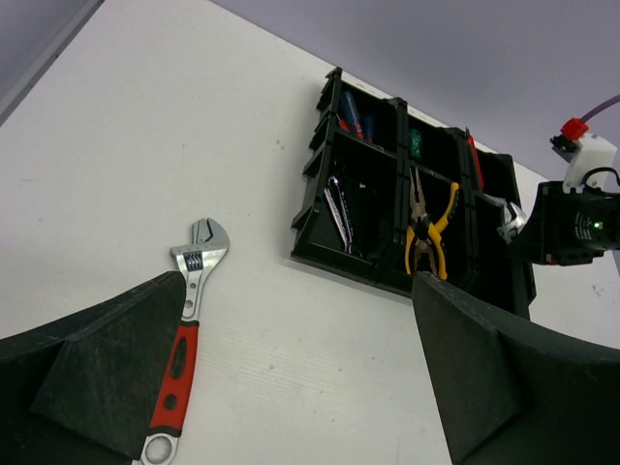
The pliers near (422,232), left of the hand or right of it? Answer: right
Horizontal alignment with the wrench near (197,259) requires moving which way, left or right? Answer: left
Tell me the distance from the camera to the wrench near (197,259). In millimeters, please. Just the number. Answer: 419
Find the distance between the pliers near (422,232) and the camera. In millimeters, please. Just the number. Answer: 532
